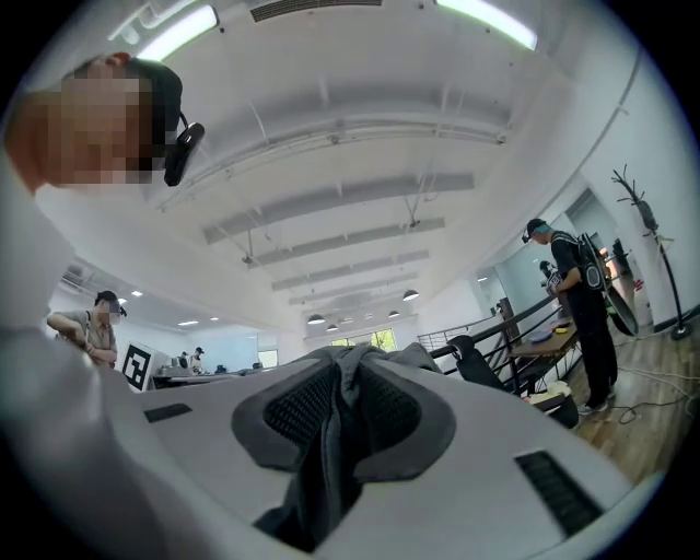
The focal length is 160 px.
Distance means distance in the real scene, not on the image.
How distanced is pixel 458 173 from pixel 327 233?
123.68 inches

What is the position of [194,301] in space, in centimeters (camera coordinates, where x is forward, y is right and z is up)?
(254.5, -295.5, -47.8)

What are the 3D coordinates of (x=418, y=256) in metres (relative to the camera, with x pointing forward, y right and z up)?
(5.470, 2.560, 0.717)

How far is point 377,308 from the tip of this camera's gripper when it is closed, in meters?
7.882

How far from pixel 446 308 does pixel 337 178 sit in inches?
213.10

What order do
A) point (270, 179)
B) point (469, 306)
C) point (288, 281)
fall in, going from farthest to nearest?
1. point (288, 281)
2. point (469, 306)
3. point (270, 179)

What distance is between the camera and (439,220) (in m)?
4.064

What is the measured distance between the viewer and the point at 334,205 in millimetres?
2817

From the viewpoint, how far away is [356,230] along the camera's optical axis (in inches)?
154.67

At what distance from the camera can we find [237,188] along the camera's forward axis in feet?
6.990

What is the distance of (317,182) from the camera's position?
2467 mm

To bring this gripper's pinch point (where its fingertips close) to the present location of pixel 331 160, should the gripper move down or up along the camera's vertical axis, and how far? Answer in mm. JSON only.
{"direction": "up", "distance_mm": 1786}

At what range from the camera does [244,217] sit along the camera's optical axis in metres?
2.675

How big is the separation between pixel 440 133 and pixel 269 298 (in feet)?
20.529

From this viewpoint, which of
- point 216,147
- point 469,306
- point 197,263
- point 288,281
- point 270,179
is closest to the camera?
point 216,147

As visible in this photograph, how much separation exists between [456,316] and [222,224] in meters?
6.714

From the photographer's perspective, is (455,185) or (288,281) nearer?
(455,185)

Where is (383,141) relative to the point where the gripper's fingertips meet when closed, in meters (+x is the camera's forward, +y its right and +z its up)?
(1.864, 0.561, 2.021)

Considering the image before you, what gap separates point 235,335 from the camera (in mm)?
6167

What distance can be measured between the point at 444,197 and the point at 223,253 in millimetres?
5265

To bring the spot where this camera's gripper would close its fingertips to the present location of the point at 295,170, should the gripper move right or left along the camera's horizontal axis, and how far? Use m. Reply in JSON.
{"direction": "left", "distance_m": 0.729}

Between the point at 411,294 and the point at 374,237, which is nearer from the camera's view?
the point at 374,237

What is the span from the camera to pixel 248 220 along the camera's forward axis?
2775 mm

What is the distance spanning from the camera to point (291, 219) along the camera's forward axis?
3054 mm

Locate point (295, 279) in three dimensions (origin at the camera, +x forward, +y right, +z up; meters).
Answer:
(5.578, -1.709, -0.087)

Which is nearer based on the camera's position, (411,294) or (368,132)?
(368,132)

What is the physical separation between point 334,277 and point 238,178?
4112 mm
